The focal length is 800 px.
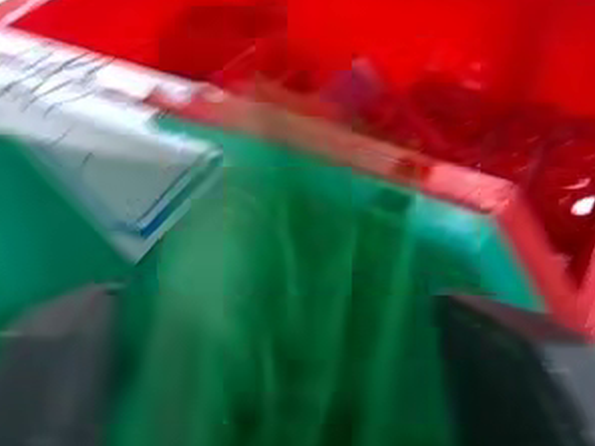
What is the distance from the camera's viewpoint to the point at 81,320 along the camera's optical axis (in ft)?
0.27

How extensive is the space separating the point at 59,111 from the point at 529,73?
148 millimetres

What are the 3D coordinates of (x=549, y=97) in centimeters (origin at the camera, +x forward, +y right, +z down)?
(24.9, 7.5, -3.8)

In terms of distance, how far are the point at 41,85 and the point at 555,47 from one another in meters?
0.15

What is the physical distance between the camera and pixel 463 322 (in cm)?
9.7

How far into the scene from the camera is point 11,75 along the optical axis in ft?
0.56

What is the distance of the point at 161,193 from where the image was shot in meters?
0.16

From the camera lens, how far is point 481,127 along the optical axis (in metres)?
0.24

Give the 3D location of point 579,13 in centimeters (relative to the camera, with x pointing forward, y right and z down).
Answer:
(23.4, 7.9, -5.9)

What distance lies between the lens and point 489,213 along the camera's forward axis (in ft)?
0.43

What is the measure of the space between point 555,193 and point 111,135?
0.12 m

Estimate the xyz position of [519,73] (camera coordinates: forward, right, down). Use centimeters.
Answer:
(25.0, 6.7, -4.5)

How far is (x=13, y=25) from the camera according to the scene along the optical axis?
7.86 inches

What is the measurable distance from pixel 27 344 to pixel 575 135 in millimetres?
196

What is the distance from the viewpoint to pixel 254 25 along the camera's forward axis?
270 mm

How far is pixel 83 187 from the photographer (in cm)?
16.9
